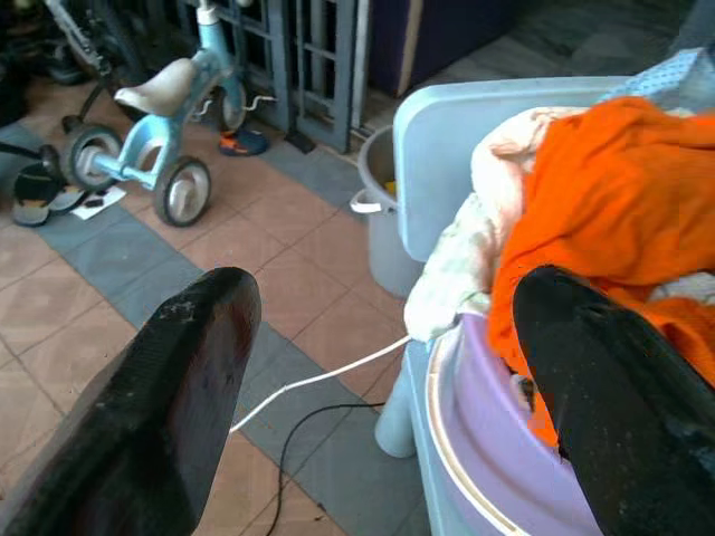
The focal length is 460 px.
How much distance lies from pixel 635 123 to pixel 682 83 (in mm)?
95

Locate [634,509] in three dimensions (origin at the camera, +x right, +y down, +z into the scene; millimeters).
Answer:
(39, 35, 66)

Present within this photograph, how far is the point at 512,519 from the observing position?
289 millimetres

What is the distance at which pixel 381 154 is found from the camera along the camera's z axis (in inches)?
38.00

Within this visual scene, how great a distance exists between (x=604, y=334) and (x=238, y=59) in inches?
56.57

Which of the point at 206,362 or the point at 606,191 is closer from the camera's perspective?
the point at 206,362

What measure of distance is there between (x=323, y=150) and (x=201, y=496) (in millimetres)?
1309

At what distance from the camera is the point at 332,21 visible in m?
1.144

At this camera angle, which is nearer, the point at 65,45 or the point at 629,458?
the point at 629,458

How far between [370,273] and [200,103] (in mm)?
642

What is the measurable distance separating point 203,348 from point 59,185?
4.353ft

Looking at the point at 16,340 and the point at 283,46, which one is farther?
the point at 283,46

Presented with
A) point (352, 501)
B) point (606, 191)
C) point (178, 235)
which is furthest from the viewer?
point (178, 235)

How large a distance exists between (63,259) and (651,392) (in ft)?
3.994

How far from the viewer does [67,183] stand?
3.769 ft

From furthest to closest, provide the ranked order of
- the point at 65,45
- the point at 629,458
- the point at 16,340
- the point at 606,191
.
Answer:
the point at 65,45, the point at 16,340, the point at 606,191, the point at 629,458

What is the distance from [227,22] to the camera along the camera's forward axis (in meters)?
1.283

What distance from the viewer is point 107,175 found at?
3.816 ft

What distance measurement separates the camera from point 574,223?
293 mm

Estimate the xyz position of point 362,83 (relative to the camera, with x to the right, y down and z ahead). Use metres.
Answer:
(-0.003, -0.525, 1.298)

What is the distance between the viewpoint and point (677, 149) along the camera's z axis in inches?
12.80

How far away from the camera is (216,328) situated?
0.246 ft

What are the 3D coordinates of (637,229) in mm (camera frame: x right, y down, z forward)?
(180, -25, 298)
